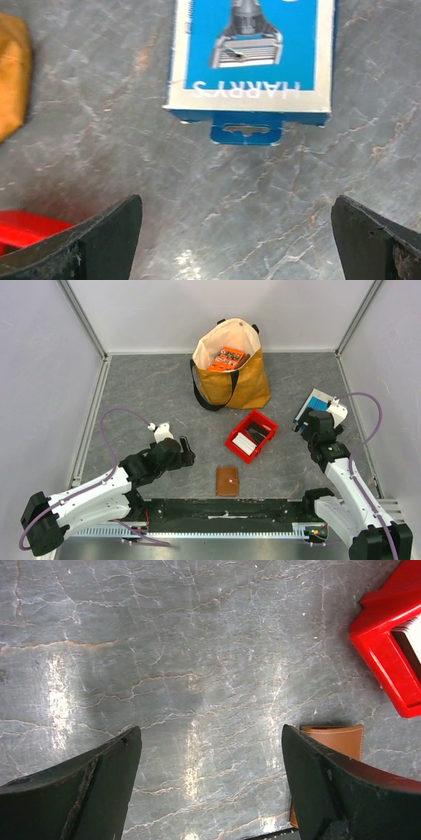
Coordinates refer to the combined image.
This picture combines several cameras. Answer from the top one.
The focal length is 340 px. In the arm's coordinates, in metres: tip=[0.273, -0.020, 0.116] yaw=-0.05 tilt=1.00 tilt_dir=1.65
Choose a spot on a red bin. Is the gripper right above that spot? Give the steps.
Red bin: pixel (9, 223)
Where the gripper would land: (262, 202)
Gap right in the picture ~ -0.162 m
Gap up in the picture ~ -0.013 m
Picture right, in the arm's axes = (cos(yaw), sin(yaw)) = (cos(-0.05), sin(-0.05)) = (0.999, -0.050)
Picture up, in the arm's axes = (-sin(yaw), cos(yaw)) = (0.050, 0.999)
Move = gap right * picture right + gap up * picture up = -0.162 * (0.999, -0.050) + (-0.013) * (0.050, 0.999) = (-0.162, -0.005) m
Goal = tip + move = (0.273, -0.020) + (-0.162, -0.005) = (0.111, -0.025) m
Length of the move = sqrt((-0.162)**2 + (-0.005)**2) = 0.162 m
Lined up (within 0.02 m)? 0.162 >= 0.02, so no
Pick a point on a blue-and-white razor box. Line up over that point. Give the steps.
Blue-and-white razor box: pixel (254, 34)
Where the gripper would land: (262, 202)
Gap right in the picture ~ 0.000 m
Gap up in the picture ~ 0.115 m
Picture right, in the arm's axes = (cos(yaw), sin(yaw)) = (cos(-0.05), sin(-0.05)) = (0.999, -0.050)
Picture up, in the arm's axes = (-sin(yaw), cos(yaw)) = (0.050, 0.999)
Move = gap right * picture right + gap up * picture up = 0.000 * (0.999, -0.050) + 0.115 * (0.050, 0.999) = (0.006, 0.115) m
Goal = tip + move = (0.273, -0.020) + (0.006, 0.115) = (0.279, 0.095) m
Length of the move = sqrt(0.006**2 + 0.115**2) = 0.115 m
Lined up before the move (within 0.02 m)? 0.115 >= 0.02, so no
